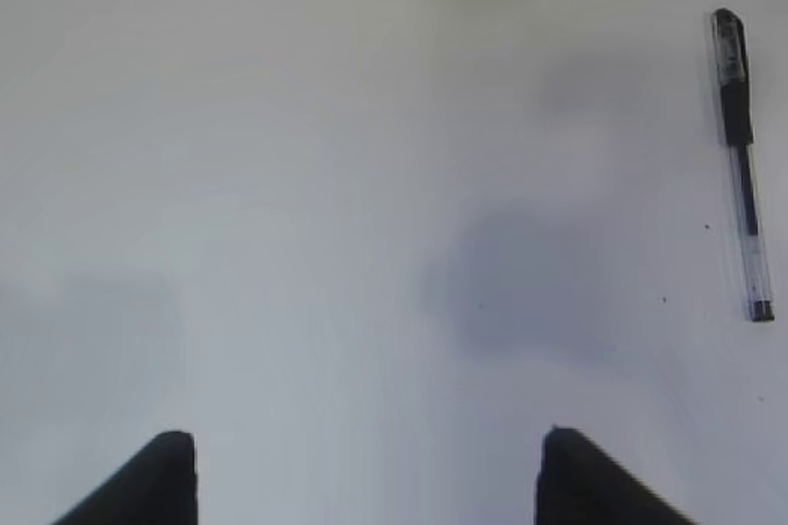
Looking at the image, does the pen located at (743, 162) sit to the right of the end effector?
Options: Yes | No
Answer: Yes
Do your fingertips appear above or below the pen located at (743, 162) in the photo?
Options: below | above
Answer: below
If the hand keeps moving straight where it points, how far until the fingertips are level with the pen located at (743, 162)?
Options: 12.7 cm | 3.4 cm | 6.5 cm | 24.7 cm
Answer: 24.7 cm
